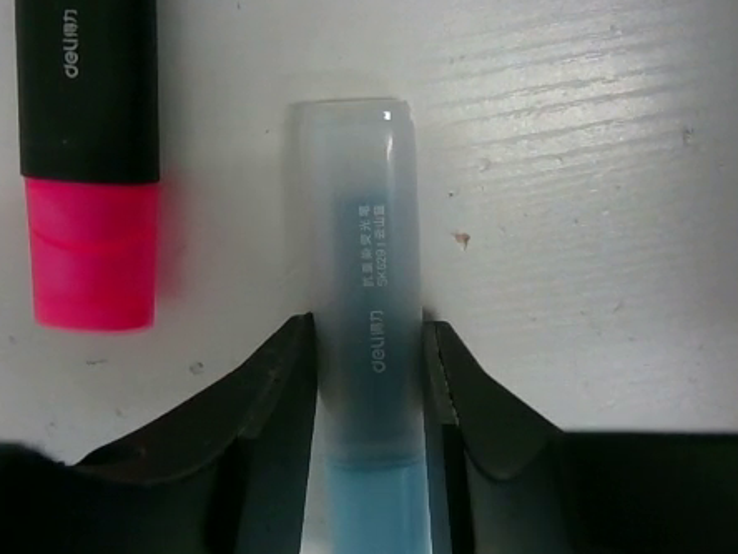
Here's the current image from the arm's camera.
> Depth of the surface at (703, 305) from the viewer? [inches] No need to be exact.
6 in
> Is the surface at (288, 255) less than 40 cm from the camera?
yes
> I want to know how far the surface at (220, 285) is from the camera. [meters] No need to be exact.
0.15 m
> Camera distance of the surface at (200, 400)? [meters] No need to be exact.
0.10 m
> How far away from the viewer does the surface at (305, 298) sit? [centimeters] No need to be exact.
15 cm
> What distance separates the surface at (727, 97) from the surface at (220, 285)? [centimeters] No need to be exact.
12 cm
